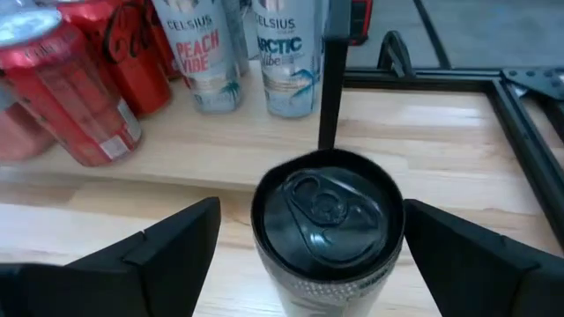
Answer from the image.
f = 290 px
Is the black-topped can seen at [328, 214] left or right of the gripper, and by how much?
Answer: 0.4 centimeters right
how far from the red cola can seen at [54, 73] are the gripper tips right now
(A) 20.8 centimeters (B) 71.4 centimeters (C) 38.5 centimeters
Answer: A
